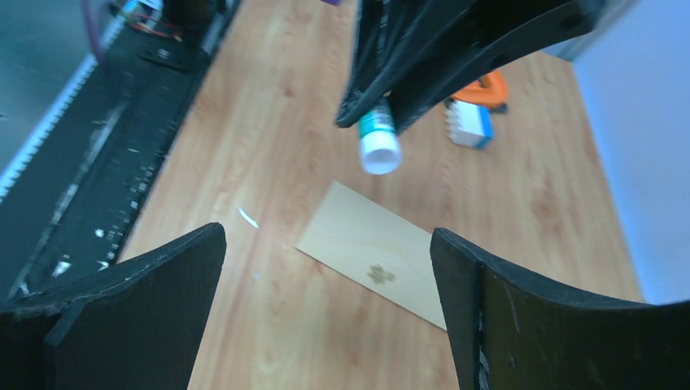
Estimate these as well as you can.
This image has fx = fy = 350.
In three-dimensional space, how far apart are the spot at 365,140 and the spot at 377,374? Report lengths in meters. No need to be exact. approx 0.30 meters
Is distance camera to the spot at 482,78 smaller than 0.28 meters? No.
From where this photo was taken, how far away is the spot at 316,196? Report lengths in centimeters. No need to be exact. It's 45 centimeters away.
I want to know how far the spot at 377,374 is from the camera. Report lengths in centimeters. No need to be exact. About 37 centimeters from the camera.
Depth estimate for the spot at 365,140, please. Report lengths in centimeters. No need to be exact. That's 17 centimeters.
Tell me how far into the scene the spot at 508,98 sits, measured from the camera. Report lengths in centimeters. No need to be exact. Its depth is about 66 centimeters.
